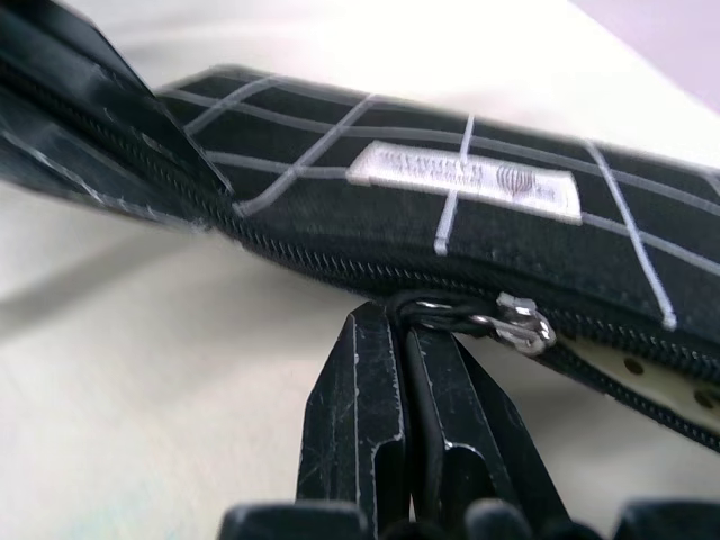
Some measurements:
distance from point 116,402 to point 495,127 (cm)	14.0
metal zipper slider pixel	524,326
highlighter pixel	No highlighter visible.
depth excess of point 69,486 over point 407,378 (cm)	4.5
